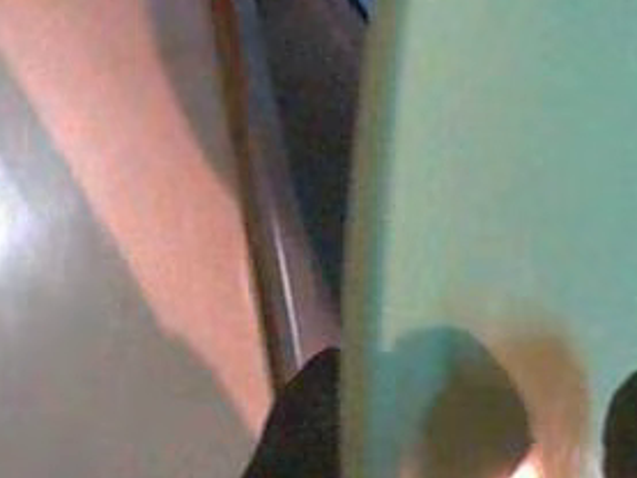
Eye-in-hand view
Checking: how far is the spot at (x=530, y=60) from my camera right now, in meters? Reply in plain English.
In camera coordinates, the spot at (x=530, y=60) has a depth of 0.098 m.
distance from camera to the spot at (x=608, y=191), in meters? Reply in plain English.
From the lens, the spot at (x=608, y=191) is about 0.114 m away.
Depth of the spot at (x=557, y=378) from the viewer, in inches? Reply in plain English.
Along the camera's viewing axis, the spot at (x=557, y=378) is 4.1 in out.
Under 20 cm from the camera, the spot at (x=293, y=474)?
yes
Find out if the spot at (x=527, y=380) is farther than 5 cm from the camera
yes
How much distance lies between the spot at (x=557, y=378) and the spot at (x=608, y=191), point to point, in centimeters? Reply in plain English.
Measured point to point, the spot at (x=557, y=378) and the spot at (x=608, y=191) are 2.5 cm apart.
